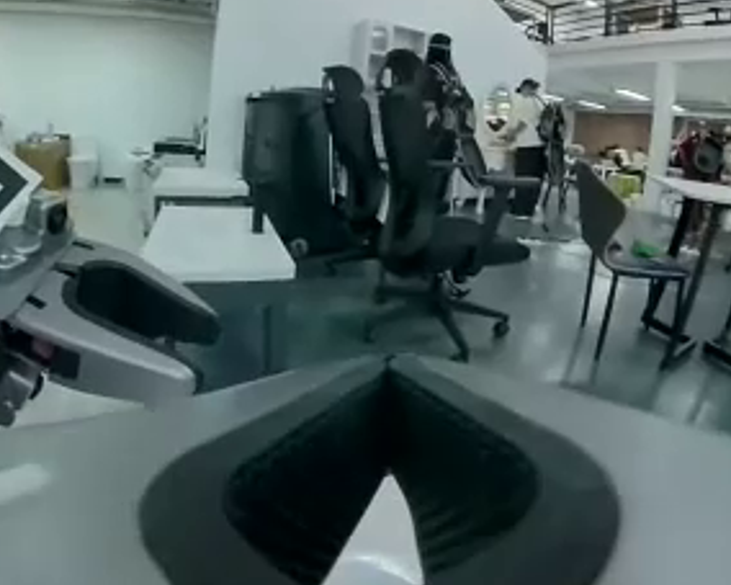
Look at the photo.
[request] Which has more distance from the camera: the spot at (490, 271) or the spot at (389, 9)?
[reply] The spot at (389, 9) is more distant.
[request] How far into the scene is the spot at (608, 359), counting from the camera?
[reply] The camera is 153 cm from the spot at (608, 359).
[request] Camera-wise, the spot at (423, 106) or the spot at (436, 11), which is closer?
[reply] That's the spot at (423, 106).
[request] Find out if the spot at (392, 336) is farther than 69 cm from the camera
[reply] Yep
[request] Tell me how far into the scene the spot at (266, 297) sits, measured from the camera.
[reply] Around 103 cm.
